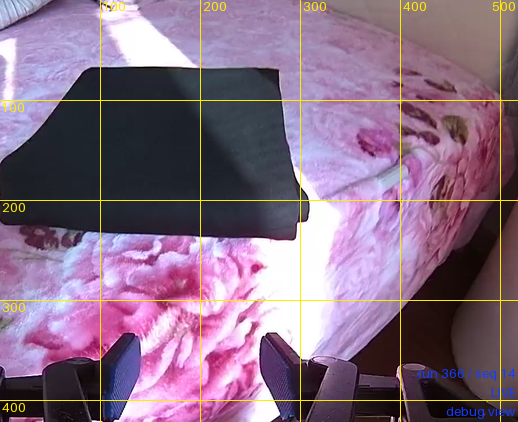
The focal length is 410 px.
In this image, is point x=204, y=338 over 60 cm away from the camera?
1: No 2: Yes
1
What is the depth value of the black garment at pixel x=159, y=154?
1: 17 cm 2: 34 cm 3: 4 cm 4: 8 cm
2
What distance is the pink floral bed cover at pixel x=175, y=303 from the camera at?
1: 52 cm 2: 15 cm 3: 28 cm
3
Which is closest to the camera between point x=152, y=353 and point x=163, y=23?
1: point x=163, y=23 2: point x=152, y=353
2
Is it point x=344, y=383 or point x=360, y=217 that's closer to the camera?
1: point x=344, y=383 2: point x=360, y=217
1
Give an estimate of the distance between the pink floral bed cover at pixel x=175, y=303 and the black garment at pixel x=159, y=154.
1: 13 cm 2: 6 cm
1
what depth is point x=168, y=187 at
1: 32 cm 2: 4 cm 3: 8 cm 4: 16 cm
1
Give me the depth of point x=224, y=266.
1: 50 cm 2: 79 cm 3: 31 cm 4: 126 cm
3
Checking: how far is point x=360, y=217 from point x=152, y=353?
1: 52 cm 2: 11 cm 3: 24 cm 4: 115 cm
3
